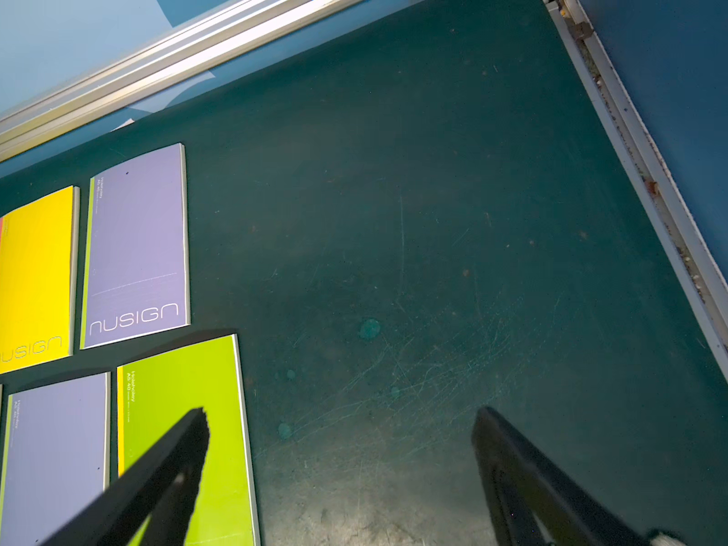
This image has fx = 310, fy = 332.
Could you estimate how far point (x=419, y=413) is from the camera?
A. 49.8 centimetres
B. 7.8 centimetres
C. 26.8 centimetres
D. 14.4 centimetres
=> C
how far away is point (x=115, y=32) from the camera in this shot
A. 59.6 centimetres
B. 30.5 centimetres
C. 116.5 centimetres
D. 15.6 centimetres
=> B
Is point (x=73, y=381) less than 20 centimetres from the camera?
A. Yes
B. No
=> B
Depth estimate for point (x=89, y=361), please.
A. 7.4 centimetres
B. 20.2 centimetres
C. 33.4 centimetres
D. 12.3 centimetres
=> C
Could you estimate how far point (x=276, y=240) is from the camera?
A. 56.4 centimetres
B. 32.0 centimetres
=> B
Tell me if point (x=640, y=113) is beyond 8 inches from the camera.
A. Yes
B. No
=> A
